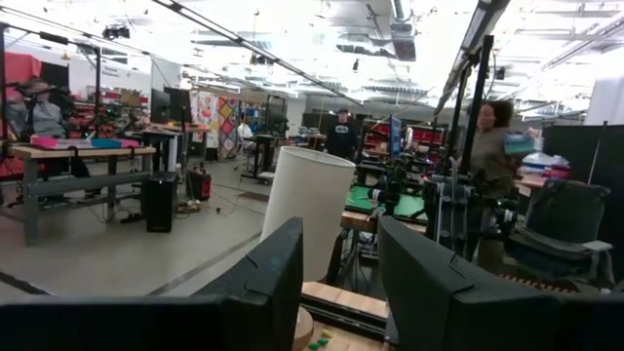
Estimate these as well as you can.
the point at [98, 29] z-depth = 5.210 m
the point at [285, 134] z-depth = 6.208 m
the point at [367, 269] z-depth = 2.824 m
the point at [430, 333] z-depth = 0.069 m
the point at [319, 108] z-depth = 6.193 m
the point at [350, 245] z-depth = 2.819 m
